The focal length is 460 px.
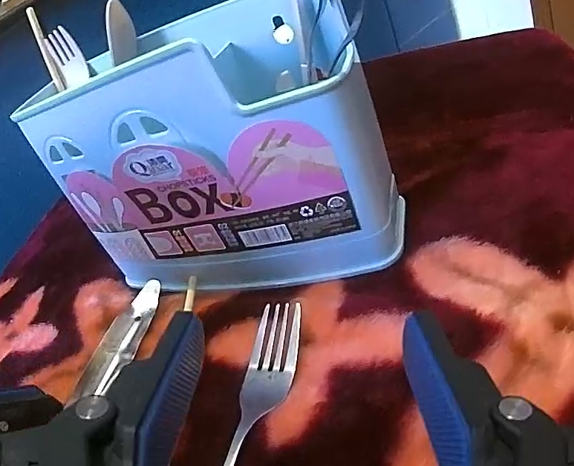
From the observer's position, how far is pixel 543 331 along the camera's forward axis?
162 millimetres

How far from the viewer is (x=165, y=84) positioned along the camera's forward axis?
0.590ft

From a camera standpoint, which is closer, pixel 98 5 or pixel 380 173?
pixel 380 173

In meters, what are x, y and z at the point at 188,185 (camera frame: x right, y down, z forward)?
(-0.047, -0.022, 0.214)

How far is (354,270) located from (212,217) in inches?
3.06

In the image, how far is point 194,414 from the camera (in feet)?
0.633

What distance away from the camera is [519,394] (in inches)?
5.68

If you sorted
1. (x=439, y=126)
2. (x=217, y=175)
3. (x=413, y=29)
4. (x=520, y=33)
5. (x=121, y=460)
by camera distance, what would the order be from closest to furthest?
(x=121, y=460) < (x=217, y=175) < (x=439, y=126) < (x=520, y=33) < (x=413, y=29)

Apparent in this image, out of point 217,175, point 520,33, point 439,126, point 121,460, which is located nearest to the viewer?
point 121,460

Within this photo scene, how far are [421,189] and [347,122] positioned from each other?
10.0cm

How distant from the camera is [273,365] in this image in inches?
7.88

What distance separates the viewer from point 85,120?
0.668 feet

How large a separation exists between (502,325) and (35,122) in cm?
25.3

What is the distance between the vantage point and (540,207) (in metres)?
0.217

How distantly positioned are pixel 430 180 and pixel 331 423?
164 mm

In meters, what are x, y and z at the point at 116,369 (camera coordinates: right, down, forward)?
(-0.093, 0.075, 0.229)

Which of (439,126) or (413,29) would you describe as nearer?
(439,126)

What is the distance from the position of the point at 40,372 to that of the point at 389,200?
9.33 inches

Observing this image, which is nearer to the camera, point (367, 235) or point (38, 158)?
point (367, 235)

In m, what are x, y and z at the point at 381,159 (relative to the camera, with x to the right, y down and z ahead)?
(0.047, -0.037, 0.224)

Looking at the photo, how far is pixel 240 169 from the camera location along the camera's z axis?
0.205 metres

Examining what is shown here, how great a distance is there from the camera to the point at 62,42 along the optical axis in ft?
0.801

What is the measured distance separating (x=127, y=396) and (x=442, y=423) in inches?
2.55
